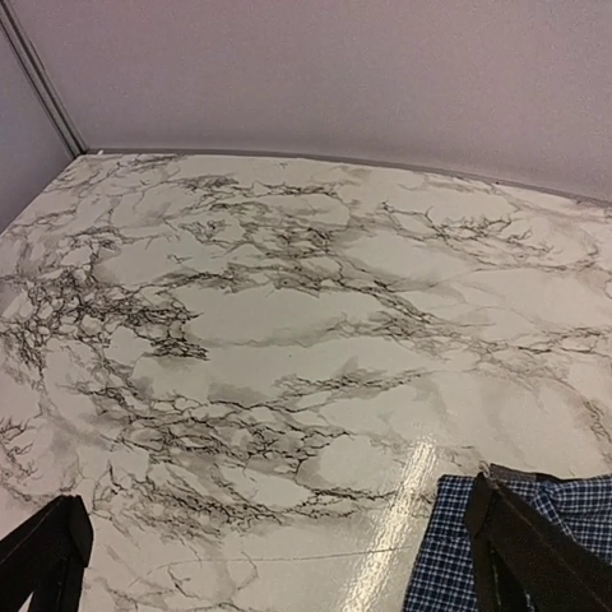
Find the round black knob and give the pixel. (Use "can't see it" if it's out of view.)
can't see it

